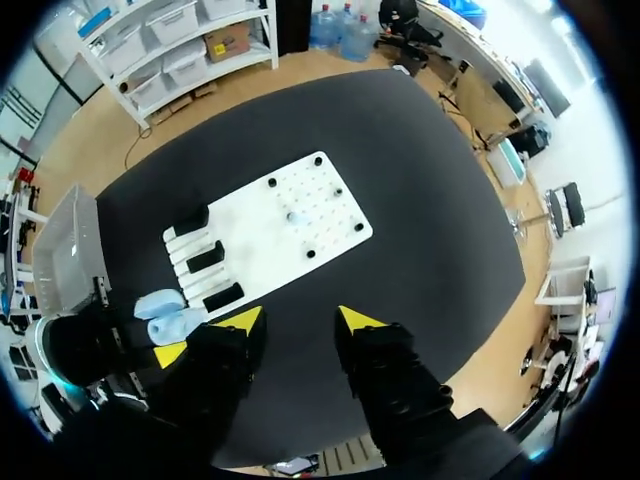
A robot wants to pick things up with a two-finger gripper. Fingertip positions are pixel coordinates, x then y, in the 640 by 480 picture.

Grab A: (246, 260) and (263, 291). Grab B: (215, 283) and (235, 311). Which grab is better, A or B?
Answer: B

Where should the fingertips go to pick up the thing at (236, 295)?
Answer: [[221, 283], [234, 310]]

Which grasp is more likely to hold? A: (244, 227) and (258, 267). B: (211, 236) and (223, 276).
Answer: B

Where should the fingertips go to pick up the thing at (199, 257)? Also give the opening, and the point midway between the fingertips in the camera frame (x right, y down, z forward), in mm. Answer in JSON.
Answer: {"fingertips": [[205, 246], [216, 272]], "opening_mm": 42, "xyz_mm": [-138, 37, 278]}

